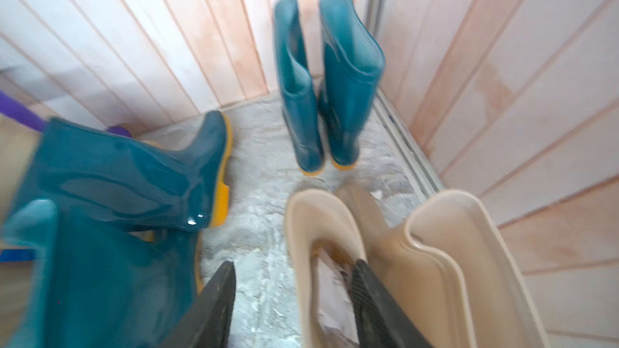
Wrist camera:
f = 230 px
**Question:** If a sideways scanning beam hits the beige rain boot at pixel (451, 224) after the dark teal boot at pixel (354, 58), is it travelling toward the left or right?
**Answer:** right

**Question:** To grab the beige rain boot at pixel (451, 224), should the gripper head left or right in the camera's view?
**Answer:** right

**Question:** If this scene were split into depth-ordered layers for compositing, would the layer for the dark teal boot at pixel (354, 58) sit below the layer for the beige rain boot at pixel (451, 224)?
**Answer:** yes

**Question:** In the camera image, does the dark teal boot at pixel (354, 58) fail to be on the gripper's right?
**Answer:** no

